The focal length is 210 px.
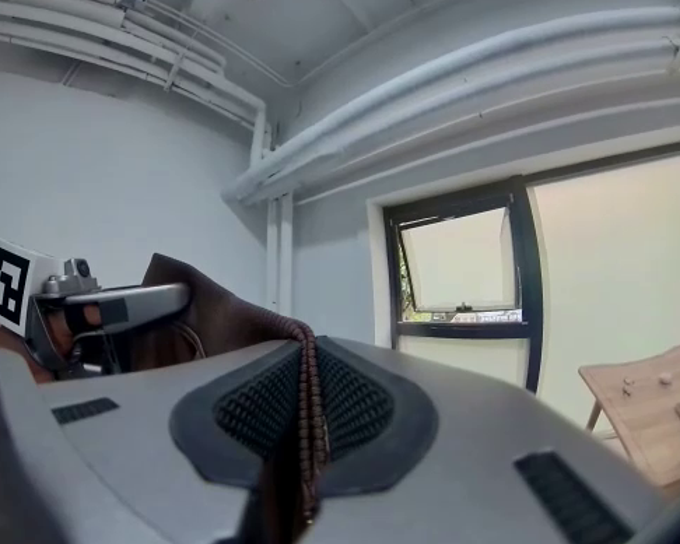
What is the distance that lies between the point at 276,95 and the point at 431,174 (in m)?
1.854

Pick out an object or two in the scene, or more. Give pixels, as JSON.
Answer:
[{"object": "garment", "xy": [211, 313]}]

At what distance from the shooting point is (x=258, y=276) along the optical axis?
6.256 feet

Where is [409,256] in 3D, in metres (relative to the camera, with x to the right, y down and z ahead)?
(0.574, -0.118, 1.744)

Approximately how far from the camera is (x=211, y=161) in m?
1.502

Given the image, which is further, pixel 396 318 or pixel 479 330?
pixel 396 318

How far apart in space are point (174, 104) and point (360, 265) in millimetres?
2103

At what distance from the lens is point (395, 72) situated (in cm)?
106.5

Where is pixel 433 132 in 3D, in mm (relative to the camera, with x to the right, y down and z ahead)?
(556, -763, 1011)

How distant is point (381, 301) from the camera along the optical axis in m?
1.480

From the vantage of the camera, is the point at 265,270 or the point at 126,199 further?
the point at 265,270

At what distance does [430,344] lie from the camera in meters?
1.489

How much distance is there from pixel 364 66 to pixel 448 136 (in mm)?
929

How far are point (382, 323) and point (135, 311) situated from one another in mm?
1482

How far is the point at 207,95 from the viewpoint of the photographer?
112.5 centimetres

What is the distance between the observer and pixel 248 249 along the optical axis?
1.831m

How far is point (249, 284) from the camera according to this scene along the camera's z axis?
183.2cm
